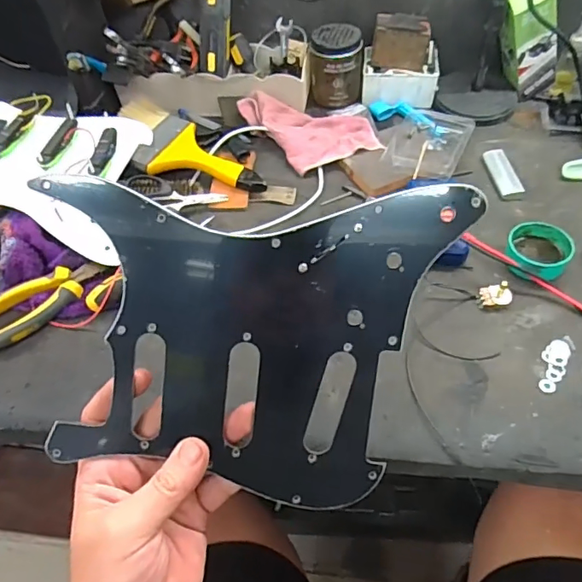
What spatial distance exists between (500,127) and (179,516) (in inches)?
24.54

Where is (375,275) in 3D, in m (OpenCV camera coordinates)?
(0.053, -0.010, 0.313)

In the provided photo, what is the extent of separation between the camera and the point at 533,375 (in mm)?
447

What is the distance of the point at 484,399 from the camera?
437mm

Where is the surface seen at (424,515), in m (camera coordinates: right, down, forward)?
(0.271, 0.455, 1.025)

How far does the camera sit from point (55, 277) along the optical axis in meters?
0.527

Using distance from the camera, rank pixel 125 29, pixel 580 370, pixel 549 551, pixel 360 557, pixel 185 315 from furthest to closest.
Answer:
pixel 360 557
pixel 125 29
pixel 549 551
pixel 580 370
pixel 185 315

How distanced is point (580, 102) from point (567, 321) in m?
0.340

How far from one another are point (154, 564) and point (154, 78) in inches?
24.64

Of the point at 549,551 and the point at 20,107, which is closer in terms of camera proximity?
the point at 549,551

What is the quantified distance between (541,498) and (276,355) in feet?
1.292

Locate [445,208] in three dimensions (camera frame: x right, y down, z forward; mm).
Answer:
(94, -50, 308)

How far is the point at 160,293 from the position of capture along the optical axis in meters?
0.308

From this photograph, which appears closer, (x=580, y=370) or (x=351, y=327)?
(x=351, y=327)

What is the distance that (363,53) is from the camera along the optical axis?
70.5 cm

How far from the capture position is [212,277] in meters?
0.309

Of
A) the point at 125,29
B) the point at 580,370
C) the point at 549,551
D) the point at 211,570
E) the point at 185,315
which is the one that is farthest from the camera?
the point at 125,29

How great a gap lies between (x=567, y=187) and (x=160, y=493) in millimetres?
553

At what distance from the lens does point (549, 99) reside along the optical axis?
682 mm

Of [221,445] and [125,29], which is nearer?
[221,445]

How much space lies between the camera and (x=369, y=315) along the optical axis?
0.315 metres

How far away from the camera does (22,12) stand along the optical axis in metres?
0.616

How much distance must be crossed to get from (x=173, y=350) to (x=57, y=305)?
0.259m
